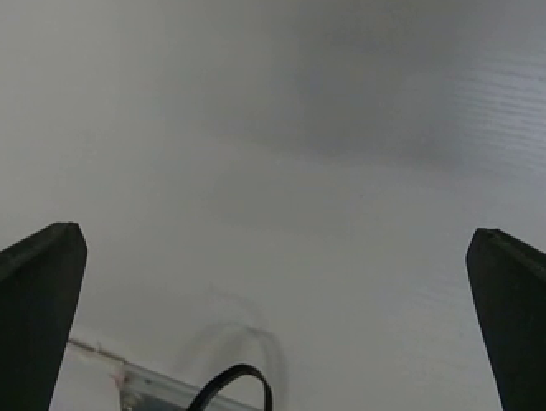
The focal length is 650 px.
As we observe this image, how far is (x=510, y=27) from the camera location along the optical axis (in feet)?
0.73

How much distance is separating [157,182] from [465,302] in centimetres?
15.7

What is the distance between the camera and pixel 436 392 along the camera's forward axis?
330 mm

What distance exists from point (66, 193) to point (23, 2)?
4.10 inches

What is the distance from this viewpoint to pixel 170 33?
10.85 inches

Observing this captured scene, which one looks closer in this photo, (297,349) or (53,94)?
(53,94)

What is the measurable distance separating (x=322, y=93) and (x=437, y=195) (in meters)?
0.06

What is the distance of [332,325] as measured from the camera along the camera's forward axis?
33.1 centimetres

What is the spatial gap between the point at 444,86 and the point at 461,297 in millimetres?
102

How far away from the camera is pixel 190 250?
33.9 cm

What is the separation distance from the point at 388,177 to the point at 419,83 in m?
0.04

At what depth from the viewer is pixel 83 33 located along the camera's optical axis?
292 mm

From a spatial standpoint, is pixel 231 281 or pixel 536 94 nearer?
pixel 536 94

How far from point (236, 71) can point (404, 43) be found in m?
0.07

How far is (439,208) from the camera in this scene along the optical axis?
0.897 ft

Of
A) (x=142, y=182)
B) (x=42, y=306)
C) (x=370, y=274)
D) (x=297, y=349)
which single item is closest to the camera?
(x=42, y=306)

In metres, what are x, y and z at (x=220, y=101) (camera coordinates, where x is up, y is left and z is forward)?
(0.046, 0.023, 0.284)

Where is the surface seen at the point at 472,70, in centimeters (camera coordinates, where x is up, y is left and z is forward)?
(5.0, -7.4, 23.7)

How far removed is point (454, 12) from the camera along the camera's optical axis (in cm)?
22.8

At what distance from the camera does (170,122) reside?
0.30 m

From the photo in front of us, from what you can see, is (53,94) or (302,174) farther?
(53,94)

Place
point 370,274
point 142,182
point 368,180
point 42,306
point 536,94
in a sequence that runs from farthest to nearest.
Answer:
1. point 142,182
2. point 370,274
3. point 368,180
4. point 536,94
5. point 42,306

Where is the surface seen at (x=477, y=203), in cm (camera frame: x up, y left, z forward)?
(0.1, -8.4, 26.6)
